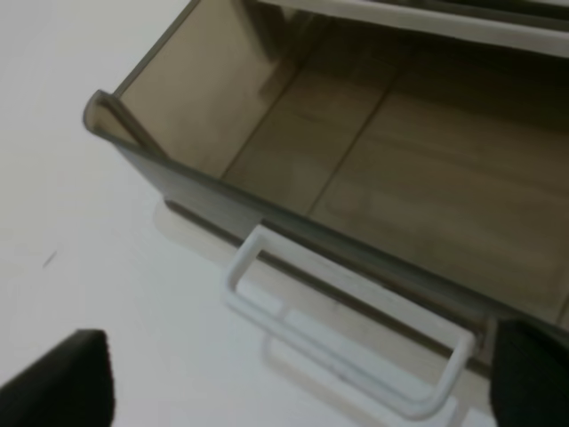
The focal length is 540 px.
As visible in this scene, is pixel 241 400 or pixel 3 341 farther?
pixel 3 341

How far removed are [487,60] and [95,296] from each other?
29.6cm

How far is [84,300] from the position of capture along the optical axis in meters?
0.354

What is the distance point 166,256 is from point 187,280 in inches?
0.95

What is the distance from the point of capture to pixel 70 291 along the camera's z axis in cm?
36.0

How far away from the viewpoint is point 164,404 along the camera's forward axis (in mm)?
306

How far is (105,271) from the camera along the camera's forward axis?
35.9cm

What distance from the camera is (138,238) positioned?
0.362 metres

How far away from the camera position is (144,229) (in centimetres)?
36.4

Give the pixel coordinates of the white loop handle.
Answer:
(341, 333)

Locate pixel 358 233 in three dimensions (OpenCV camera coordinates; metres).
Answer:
(0.044, 0.012, 0.326)

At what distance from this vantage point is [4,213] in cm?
40.9

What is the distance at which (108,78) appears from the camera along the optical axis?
0.444 m

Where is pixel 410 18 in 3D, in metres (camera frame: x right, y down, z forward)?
(0.052, -0.083, 0.230)

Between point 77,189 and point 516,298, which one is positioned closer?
point 516,298

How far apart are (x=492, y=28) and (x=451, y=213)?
12.7 centimetres

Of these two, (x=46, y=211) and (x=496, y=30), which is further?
(x=46, y=211)
